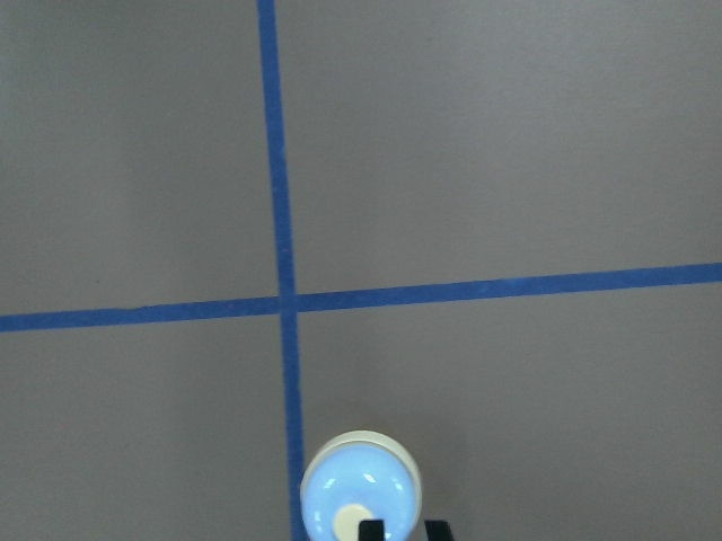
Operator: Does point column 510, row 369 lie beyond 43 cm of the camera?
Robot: no
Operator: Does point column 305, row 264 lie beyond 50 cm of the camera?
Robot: no
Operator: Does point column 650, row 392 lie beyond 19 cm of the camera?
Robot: yes
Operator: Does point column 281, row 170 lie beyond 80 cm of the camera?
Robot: no
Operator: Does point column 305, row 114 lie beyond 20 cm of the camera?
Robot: yes
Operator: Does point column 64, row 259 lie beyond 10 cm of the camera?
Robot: yes
